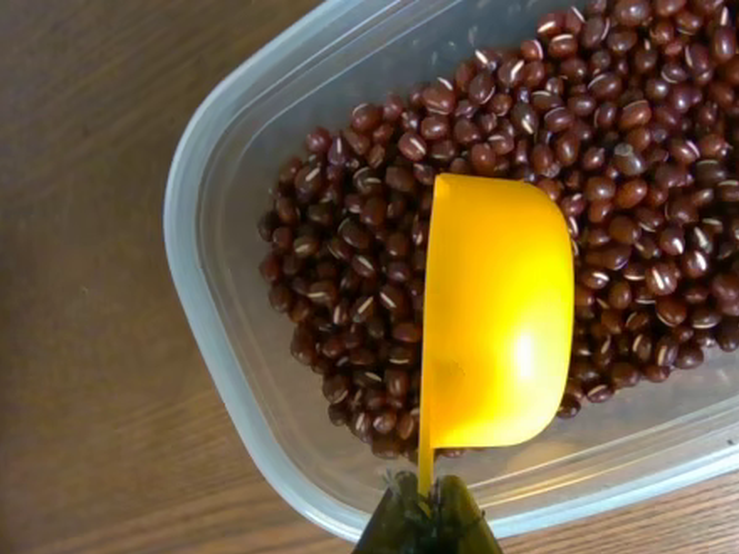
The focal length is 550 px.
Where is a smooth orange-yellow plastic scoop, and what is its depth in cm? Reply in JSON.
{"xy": [501, 262], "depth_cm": 10.0}
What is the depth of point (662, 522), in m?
0.179
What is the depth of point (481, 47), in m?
0.134
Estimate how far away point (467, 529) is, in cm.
7.1
